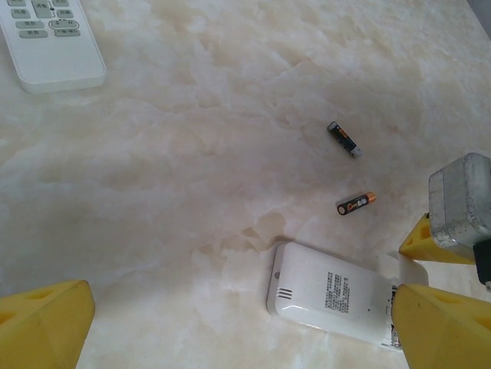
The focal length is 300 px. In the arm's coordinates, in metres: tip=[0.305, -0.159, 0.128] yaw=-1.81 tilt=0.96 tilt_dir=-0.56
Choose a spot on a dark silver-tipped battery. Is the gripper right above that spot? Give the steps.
Dark silver-tipped battery: pixel (344, 140)
Spot straight below the gripper: (167, 310)
Gap right in the image ≈ 0.154 m
Gap up in the image ≈ 0.160 m
Image right, in the arm's axes = (cos(yaw), sin(yaw)) = (cos(-1.81), sin(-1.81)) = (-0.237, -0.972)
Image up, in the arm's axes = (-sin(yaw), cos(yaw)) = (0.972, -0.237)
Move = gap right * image right + gap up * image up = 0.154 * (-0.237, -0.972) + 0.160 * (0.972, -0.237) = (0.119, -0.188) m
Goal = tip + move = (0.305, -0.159) + (0.119, -0.188) = (0.424, -0.347) m
Length of the move = sqrt(0.119^2 + (-0.188)^2) = 0.222 m
Lined up (within 0.02 m)? 0.222 >= 0.02, so no
